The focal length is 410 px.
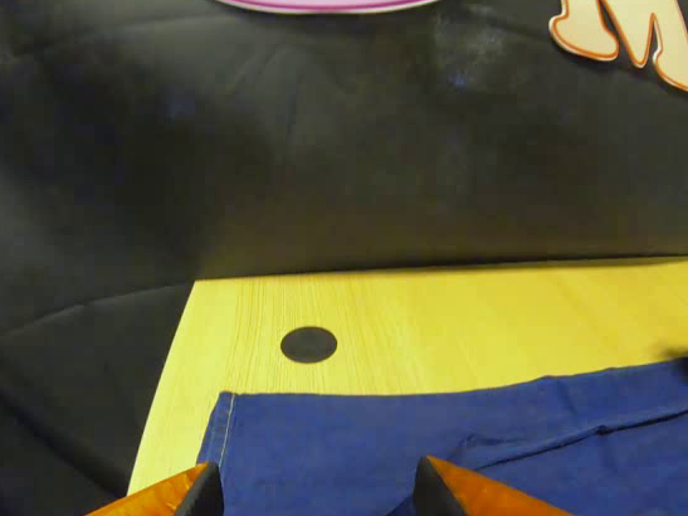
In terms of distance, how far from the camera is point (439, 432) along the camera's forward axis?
11.46 inches

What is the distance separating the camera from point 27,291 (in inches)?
15.78

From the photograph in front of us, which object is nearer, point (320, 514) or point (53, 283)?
point (320, 514)

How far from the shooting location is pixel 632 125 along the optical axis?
40.2 cm

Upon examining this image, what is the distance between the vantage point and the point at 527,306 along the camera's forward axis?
457 mm

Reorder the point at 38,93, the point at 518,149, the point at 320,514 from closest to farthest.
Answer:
the point at 320,514, the point at 38,93, the point at 518,149

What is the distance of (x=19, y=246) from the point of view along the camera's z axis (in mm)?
368

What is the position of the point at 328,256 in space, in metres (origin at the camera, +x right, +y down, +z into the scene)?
(-0.018, -0.003, 0.472)

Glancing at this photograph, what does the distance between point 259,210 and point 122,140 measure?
0.550 feet

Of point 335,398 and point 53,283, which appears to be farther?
point 53,283

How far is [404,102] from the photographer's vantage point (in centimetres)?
35.7

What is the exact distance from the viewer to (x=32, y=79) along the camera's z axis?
27.0cm

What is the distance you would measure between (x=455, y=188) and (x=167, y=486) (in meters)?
0.407

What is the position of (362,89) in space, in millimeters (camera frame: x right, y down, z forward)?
(20, -177, 345)

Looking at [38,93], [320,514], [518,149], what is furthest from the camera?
[518,149]

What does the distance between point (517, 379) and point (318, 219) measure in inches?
10.98

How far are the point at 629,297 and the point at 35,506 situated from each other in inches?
38.52

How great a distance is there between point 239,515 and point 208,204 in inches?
13.08

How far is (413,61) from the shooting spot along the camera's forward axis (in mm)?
331

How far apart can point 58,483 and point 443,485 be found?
27.42 inches

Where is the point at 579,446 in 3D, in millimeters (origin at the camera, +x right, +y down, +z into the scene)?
(204, 171, 263)

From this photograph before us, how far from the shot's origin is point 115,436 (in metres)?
0.525

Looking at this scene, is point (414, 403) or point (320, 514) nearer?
point (320, 514)
